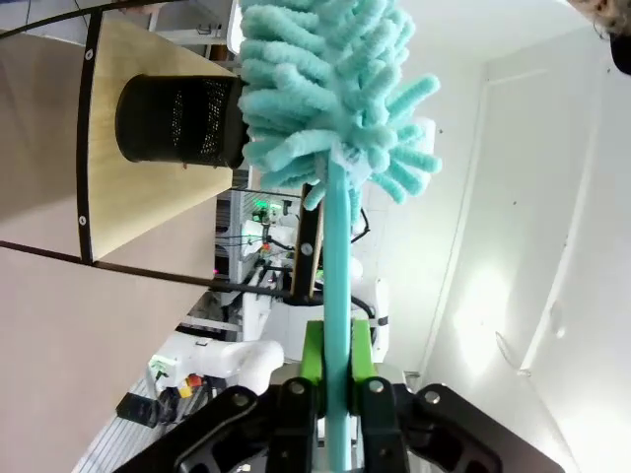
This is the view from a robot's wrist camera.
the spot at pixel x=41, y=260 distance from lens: 35.2 centimetres
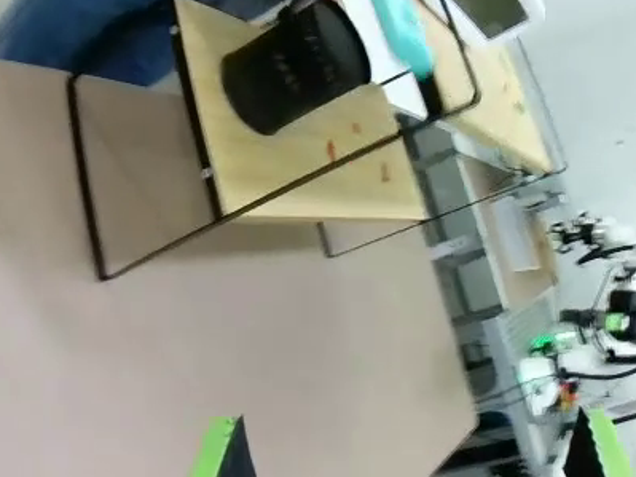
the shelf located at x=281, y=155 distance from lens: 50.8 centimetres
